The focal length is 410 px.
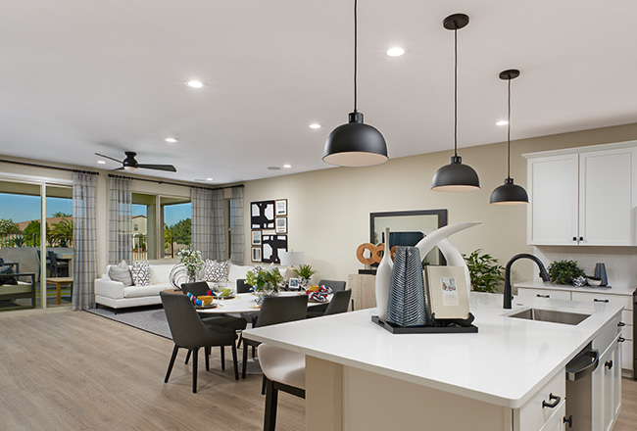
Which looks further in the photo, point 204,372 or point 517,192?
point 204,372

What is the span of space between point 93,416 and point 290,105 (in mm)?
3105

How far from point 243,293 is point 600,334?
4.14 meters

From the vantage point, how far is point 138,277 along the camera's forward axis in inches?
298

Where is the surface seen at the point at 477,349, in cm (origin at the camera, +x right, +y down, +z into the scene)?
(63, 53, 161)

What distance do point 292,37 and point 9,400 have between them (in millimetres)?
3627

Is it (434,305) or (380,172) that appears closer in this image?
(434,305)

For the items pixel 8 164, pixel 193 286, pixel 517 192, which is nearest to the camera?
pixel 517 192

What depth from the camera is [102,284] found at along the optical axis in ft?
23.7

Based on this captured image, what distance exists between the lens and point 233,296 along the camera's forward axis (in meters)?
4.72

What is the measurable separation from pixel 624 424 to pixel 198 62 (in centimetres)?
409

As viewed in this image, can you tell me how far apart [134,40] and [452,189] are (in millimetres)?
2373

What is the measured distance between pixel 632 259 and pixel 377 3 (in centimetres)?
416

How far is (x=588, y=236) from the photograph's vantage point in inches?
175

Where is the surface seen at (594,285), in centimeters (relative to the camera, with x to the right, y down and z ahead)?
(294, 75, 436)

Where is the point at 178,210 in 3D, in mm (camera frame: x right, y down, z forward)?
(-3222, -124, 9461)

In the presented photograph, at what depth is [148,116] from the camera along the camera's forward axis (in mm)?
4395

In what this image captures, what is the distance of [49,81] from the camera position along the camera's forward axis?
3.43 meters

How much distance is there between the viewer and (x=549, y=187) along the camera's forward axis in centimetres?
469

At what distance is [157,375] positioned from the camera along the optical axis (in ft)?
12.9

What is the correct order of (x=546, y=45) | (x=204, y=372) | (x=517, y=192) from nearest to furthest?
(x=546, y=45), (x=517, y=192), (x=204, y=372)

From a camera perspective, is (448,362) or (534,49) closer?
(448,362)

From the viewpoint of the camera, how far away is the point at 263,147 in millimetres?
5895
